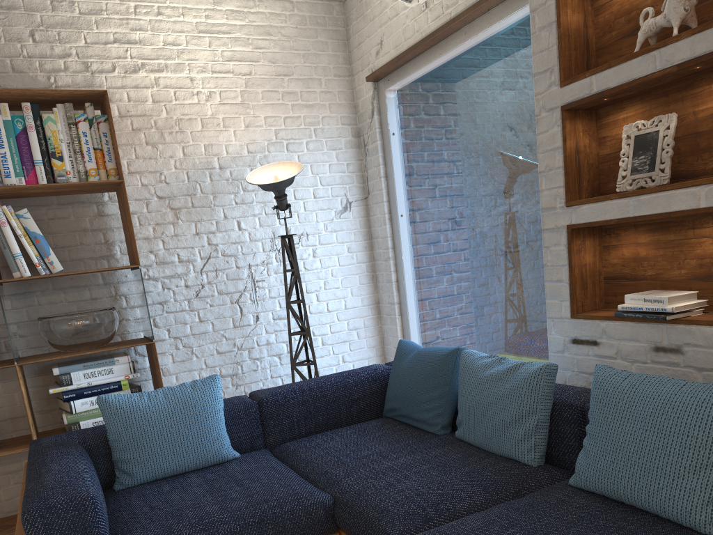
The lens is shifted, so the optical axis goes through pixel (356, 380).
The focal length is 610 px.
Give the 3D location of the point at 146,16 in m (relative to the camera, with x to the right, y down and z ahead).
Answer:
(-1.17, -2.03, 3.38)

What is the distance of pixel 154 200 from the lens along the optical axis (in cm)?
352

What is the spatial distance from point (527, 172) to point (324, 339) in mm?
1754

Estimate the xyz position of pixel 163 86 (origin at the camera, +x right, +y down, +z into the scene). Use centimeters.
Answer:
(-110, -168, 346)

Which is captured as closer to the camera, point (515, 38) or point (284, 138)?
point (515, 38)

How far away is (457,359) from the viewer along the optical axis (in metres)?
2.71

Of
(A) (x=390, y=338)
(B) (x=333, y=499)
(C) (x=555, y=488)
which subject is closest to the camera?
(C) (x=555, y=488)

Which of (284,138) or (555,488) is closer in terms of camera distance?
(555,488)

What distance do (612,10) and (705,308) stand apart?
3.75ft

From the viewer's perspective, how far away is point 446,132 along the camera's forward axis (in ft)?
11.1

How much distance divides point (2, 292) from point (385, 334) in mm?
2327

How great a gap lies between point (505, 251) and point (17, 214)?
2.42 meters

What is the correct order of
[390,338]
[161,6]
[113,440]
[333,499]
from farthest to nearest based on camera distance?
1. [390,338]
2. [161,6]
3. [113,440]
4. [333,499]

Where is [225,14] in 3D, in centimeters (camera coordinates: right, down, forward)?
(-77, -215, 356)

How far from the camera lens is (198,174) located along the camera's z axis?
361 cm

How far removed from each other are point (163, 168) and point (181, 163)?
0.11m

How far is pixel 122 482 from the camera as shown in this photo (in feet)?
8.30

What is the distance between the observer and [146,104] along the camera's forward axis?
3.44 meters

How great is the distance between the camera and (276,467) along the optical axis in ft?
8.57

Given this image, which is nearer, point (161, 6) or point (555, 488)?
point (555, 488)

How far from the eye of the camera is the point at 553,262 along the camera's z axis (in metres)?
2.49

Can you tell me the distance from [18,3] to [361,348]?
2.71 m

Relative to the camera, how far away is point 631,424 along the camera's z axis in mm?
1784
